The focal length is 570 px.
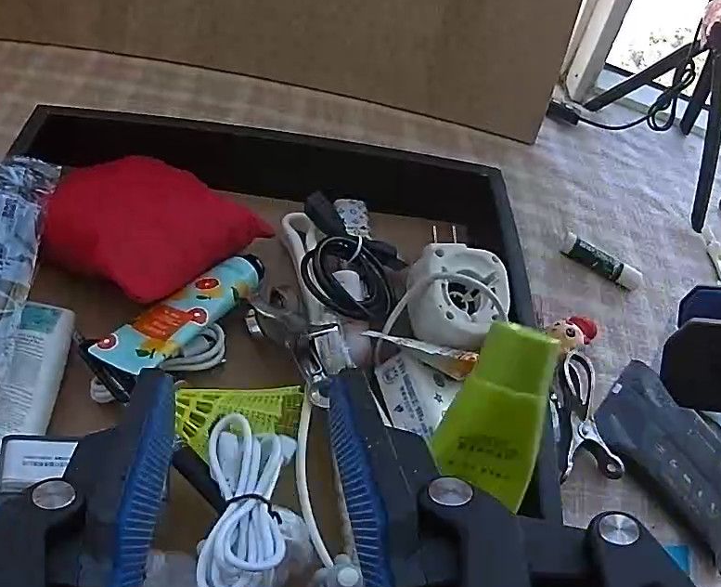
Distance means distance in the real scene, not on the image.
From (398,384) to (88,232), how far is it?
0.579ft

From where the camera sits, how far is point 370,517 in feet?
0.272

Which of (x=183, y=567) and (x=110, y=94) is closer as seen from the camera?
(x=183, y=567)

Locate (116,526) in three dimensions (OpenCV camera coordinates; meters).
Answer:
(-0.033, 0.034, 0.071)

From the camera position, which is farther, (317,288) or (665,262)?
(665,262)

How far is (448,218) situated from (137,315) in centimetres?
22.0

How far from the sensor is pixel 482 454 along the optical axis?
176 millimetres

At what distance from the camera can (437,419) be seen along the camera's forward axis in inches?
10.49

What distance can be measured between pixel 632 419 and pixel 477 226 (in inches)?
6.48

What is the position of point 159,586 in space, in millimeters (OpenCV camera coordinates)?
(-77, 125, 205)

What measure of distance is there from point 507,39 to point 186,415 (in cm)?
37.5

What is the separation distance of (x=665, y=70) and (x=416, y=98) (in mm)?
262

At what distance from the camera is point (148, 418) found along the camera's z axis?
98 mm

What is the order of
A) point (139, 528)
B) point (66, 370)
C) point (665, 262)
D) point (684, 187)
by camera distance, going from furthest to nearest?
1. point (684, 187)
2. point (665, 262)
3. point (66, 370)
4. point (139, 528)

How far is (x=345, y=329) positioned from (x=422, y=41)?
0.863 feet

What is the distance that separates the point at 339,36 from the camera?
1.413ft

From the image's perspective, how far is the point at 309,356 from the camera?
0.277m

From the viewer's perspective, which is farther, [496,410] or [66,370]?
[66,370]

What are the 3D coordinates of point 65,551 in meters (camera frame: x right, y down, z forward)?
(-0.039, 0.037, 0.066)

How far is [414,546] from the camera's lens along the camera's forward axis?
0.076 metres

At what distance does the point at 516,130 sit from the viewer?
1.564ft

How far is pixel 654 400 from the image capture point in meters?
0.335

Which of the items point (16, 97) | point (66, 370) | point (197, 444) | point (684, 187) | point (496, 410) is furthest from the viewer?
point (684, 187)
